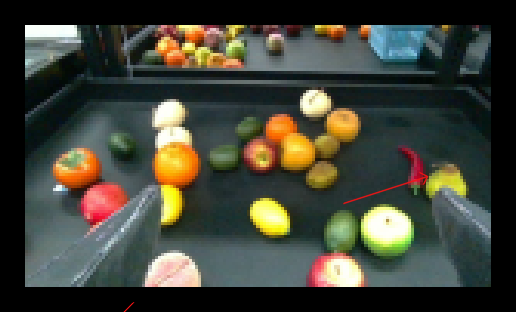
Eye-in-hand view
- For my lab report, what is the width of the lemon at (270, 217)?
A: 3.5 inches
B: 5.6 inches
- A
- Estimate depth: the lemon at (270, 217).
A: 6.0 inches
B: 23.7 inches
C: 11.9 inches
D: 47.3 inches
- B
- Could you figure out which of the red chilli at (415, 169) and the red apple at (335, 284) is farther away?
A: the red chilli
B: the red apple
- A
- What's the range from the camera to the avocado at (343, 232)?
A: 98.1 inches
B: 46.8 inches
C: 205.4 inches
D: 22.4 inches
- D
